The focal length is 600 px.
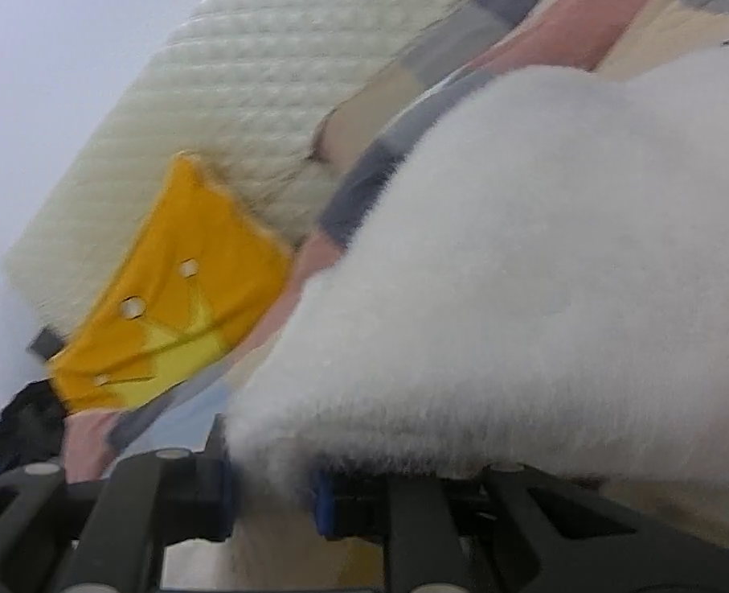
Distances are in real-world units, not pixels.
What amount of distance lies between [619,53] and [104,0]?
1037 mm

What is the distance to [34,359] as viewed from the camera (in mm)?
1502

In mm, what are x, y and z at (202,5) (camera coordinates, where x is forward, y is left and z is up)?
(1034, 296, 565)

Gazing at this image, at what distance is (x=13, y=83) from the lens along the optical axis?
1.176 meters

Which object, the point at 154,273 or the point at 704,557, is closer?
the point at 704,557

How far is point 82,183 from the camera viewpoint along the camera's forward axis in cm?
119.0

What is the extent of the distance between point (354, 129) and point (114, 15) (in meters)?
0.619

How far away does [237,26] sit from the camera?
41.07 inches

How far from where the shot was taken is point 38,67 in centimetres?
116.1

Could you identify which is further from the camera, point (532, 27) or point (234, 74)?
point (234, 74)

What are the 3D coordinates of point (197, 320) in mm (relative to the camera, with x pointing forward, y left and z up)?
(1076, 306, -45)

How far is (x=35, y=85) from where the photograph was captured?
1.178 m

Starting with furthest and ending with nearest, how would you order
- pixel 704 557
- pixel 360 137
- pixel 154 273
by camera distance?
pixel 154 273
pixel 360 137
pixel 704 557

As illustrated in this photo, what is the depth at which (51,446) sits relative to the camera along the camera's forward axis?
4.275 ft

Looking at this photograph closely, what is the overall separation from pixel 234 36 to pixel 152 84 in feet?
0.645

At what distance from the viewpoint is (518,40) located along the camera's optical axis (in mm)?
726

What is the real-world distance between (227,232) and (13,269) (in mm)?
665

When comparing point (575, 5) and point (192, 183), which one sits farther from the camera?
point (192, 183)

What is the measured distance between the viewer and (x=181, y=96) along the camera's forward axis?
1101 mm

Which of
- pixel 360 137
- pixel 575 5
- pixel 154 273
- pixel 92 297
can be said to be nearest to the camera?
pixel 575 5

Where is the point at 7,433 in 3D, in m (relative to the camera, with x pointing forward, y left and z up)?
(1.378, 0.945, -0.377)

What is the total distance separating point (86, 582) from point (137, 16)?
1.303m

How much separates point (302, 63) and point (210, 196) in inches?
12.04
